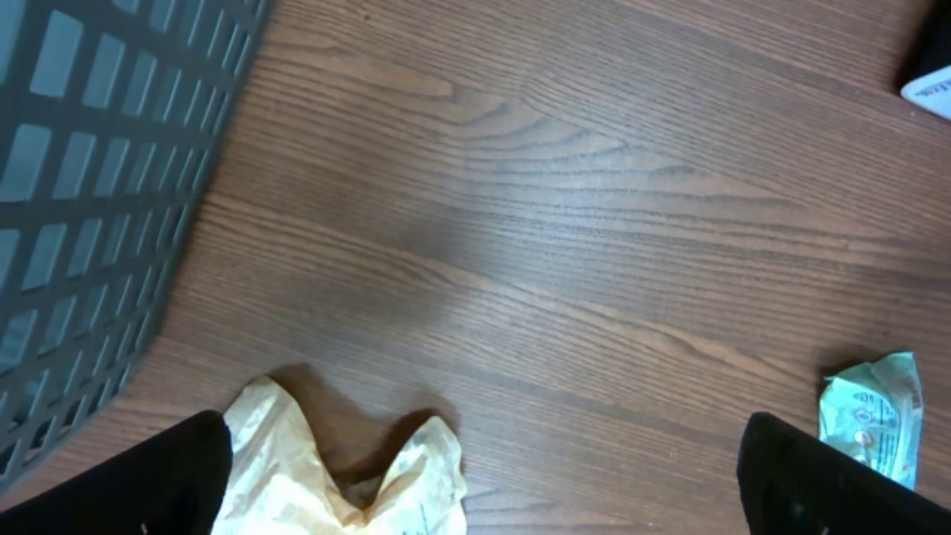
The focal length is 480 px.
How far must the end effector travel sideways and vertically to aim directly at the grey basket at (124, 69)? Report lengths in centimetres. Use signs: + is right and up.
(-13.6, +6.0)
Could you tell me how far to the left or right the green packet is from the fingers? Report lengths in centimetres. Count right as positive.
+30.9
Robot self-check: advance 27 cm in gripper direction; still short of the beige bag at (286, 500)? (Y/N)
N.
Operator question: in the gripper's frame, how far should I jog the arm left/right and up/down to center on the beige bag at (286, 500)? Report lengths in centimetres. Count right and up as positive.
(-12.5, -19.9)
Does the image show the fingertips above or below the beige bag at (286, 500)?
Above.
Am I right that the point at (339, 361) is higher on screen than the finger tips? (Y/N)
Y.
